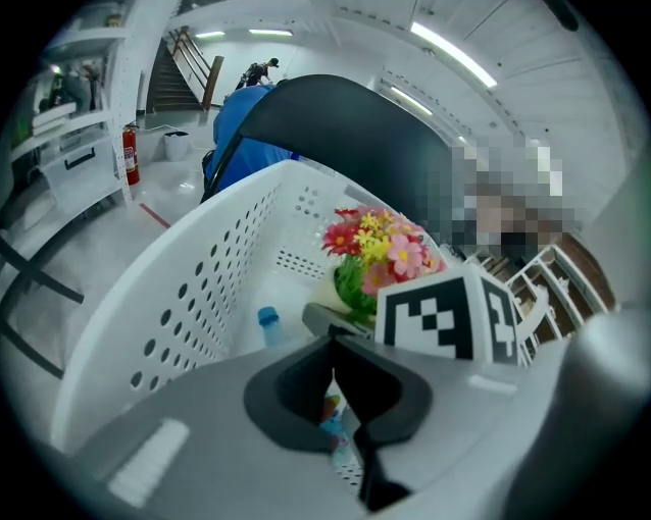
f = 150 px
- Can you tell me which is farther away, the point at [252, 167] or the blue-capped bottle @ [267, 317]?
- The point at [252, 167].
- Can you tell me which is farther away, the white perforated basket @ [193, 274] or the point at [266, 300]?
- The point at [266, 300].
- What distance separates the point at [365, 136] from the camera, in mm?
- 211 mm.
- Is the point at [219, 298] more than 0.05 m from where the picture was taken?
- Yes.
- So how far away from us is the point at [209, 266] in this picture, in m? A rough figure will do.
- 0.09 m.
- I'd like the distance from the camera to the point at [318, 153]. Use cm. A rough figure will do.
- 22 cm.
